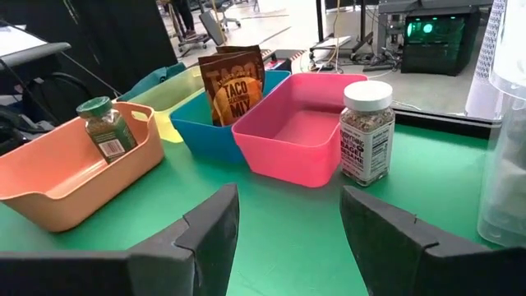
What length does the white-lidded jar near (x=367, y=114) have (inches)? My estimate is 4.5 inches.
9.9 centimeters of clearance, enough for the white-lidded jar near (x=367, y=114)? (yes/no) yes
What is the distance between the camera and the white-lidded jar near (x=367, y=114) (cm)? 25.8 centimeters or so.
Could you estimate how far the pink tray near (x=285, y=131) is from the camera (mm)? 424 millimeters from the camera.
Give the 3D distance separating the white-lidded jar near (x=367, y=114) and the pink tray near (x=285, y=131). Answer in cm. Somewhere around 18.0 centimeters.
